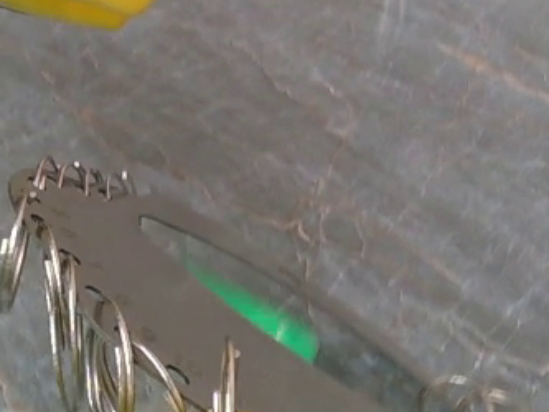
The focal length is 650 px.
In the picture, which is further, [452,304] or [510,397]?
[452,304]

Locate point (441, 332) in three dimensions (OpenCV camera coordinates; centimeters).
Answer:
(5.9, 4.5, 23.2)

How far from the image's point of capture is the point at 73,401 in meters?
0.201

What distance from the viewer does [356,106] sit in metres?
0.328

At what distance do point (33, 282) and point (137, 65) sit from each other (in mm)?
153

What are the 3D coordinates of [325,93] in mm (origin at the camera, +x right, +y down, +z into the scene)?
(26, -58, 336)

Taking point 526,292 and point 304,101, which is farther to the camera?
point 304,101

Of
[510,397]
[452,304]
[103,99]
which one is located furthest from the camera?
[103,99]

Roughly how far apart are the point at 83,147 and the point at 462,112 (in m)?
0.187

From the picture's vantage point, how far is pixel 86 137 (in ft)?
0.993

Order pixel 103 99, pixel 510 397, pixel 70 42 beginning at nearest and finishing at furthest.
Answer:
1. pixel 510 397
2. pixel 103 99
3. pixel 70 42

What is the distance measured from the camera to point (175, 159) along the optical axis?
293mm

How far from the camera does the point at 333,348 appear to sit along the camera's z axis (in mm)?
226

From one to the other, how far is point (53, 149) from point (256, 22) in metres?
0.154

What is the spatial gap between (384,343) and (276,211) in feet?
0.242

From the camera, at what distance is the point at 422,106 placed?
1.083 feet

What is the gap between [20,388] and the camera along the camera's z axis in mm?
208

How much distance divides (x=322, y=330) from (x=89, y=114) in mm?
164

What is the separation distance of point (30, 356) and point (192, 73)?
182 mm

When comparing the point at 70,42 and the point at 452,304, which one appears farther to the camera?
the point at 70,42

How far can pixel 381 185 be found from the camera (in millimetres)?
287

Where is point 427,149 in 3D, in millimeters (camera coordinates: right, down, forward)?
(71, -27, 306)

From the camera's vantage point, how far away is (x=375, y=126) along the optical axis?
1.041 ft
